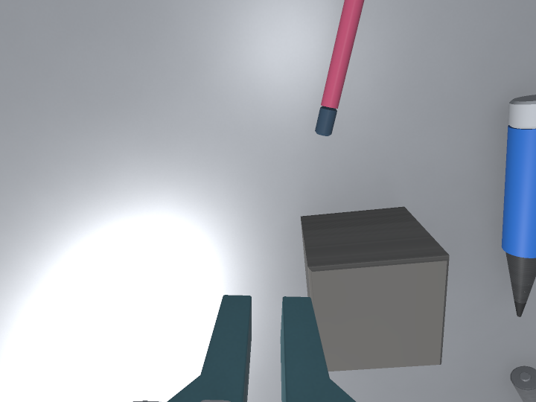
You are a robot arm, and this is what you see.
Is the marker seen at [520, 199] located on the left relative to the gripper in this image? no
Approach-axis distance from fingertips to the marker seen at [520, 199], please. around 0.05 m
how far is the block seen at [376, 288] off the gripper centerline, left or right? right 0.04 m
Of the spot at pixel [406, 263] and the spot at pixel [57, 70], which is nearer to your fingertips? the spot at pixel [406, 263]
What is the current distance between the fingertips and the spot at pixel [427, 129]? around 0.10 m
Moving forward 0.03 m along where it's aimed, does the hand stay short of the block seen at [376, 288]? no
